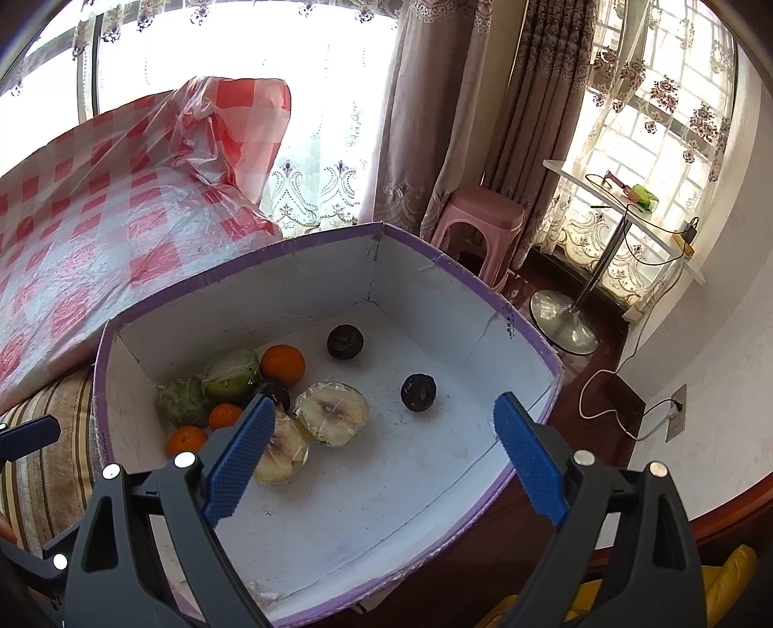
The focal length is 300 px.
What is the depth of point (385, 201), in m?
1.104
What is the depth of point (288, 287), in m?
0.300
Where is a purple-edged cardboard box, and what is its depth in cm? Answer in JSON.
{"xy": [371, 506], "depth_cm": 21.9}
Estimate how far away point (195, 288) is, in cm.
22.3
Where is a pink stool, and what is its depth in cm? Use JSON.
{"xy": [497, 217], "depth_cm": 96.5}
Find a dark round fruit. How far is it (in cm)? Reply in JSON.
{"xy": [417, 393], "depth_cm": 28.1}
